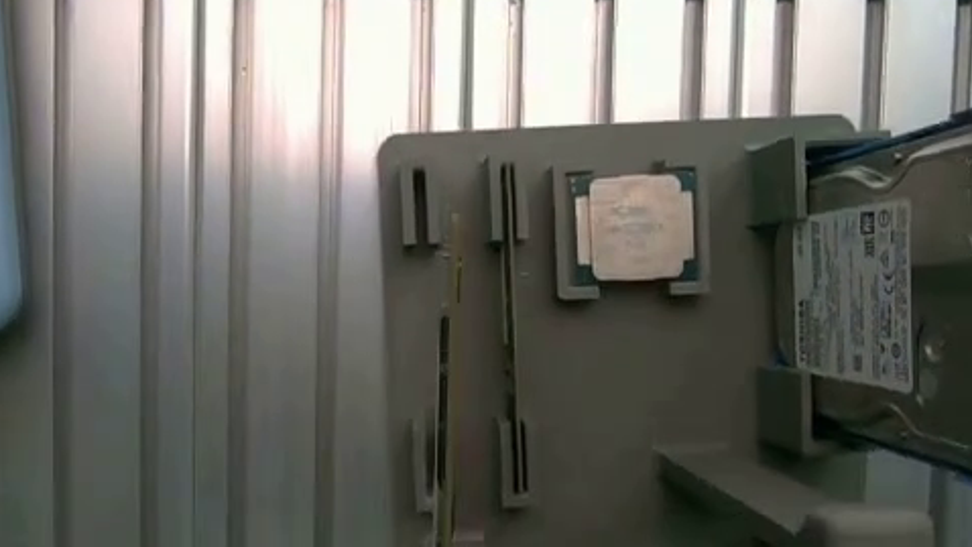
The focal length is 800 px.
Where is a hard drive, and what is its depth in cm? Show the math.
Position in the image: (903, 277)
Edges: (905, 139), (905, 452)
Apparent span = 452 - 139 = 313 px
True span ≈ 10.1 cm
Depth = focal length · true span / apparent span = 800 · 10.1 / 313 = 25.8 cm
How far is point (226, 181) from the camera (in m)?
0.354
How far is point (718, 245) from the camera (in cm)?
34.6
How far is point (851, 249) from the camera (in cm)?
28.2
